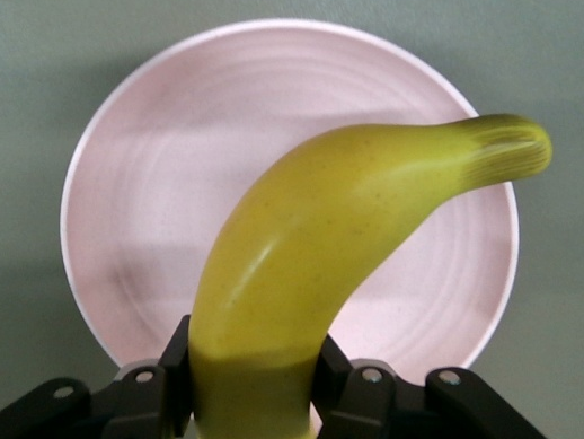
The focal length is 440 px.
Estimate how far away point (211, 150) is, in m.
0.20
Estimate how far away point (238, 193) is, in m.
0.20
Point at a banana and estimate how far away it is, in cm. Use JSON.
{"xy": [343, 199], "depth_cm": 10.6}
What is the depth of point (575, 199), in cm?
19.8
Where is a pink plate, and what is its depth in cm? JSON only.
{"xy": [175, 146], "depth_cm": 19.7}
